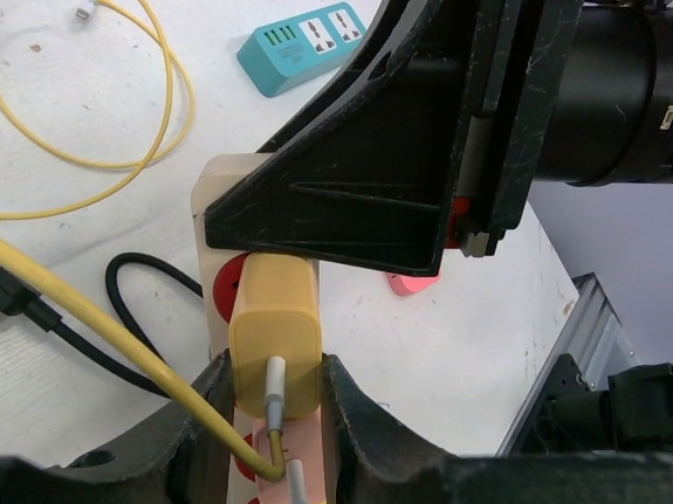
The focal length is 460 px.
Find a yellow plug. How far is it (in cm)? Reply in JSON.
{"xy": [276, 309], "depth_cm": 12.8}
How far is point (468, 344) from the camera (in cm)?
48.5
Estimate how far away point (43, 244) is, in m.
0.270
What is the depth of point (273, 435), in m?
0.116
